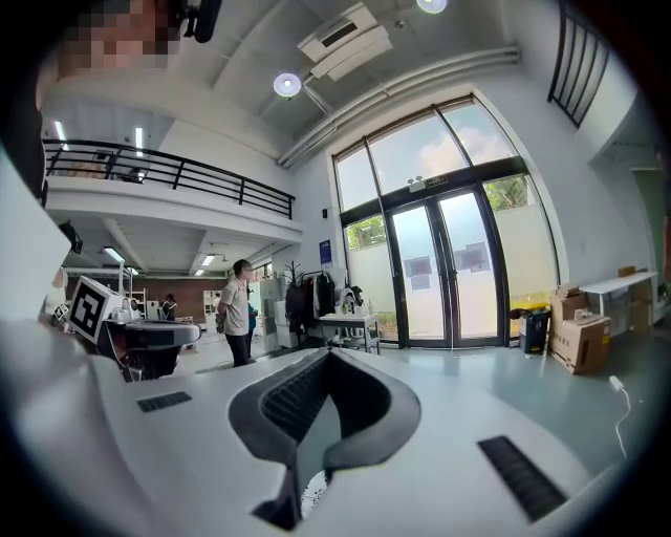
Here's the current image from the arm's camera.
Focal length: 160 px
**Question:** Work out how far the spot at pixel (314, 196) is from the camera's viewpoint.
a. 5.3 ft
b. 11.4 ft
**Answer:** b.

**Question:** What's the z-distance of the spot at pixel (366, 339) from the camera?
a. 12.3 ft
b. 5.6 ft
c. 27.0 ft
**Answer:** b.

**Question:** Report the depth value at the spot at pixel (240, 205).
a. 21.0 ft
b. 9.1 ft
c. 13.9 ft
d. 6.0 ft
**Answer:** b.

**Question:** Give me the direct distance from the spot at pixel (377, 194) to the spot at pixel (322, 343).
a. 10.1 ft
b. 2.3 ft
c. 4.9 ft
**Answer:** a.

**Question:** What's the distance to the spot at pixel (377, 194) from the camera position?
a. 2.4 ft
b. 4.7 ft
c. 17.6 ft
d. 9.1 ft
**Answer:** d.

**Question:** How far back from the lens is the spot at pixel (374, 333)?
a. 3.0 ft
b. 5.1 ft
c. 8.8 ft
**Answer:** c.

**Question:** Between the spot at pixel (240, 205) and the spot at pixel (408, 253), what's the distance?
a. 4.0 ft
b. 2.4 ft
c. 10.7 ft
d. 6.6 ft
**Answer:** c.

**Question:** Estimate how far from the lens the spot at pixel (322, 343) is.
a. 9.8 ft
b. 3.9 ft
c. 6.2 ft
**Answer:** a.

